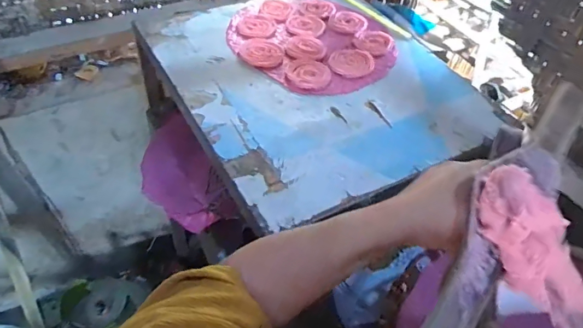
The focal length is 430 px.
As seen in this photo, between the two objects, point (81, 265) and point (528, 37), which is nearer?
point (528, 37)

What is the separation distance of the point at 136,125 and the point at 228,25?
49.5 centimetres

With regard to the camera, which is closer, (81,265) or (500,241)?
(500,241)

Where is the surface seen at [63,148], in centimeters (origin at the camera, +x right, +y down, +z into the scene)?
(-60.5, -4.0, 114.4)

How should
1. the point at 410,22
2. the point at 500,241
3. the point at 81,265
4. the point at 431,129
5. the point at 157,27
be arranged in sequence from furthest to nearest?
1. the point at 81,265
2. the point at 410,22
3. the point at 157,27
4. the point at 431,129
5. the point at 500,241

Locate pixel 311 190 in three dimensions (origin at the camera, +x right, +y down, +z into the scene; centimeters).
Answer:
(2.9, 3.9, 63.5)

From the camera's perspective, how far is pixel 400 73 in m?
0.85

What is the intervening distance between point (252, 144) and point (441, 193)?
403 mm

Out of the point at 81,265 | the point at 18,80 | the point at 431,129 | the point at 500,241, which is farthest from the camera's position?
the point at 81,265

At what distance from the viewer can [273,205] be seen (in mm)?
611

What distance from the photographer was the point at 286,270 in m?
0.41

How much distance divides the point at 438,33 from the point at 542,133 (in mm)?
395

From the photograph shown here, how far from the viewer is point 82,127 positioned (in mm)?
1138

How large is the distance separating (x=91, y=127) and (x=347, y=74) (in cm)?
72.8

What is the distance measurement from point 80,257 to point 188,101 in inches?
37.55

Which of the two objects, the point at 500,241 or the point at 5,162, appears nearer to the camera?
the point at 500,241

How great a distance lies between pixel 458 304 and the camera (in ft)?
0.91

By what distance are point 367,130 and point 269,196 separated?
0.22 m

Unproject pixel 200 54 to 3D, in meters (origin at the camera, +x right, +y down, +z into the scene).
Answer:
(-0.178, -0.214, 0.848)

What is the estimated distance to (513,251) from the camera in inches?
11.19

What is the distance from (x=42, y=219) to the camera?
126.2cm

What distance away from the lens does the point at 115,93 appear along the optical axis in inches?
44.99

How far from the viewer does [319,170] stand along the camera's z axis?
0.66m
